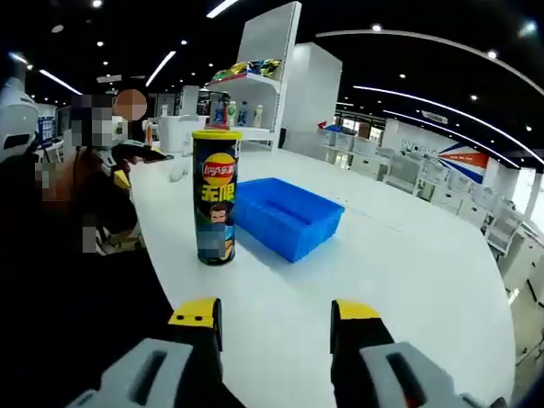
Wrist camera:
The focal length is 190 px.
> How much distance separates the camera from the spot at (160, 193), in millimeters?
532 mm
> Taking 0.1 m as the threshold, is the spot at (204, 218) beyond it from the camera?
yes
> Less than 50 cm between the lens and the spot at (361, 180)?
no
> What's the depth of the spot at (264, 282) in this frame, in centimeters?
28.5 cm
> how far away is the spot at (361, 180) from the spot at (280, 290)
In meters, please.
0.908 m
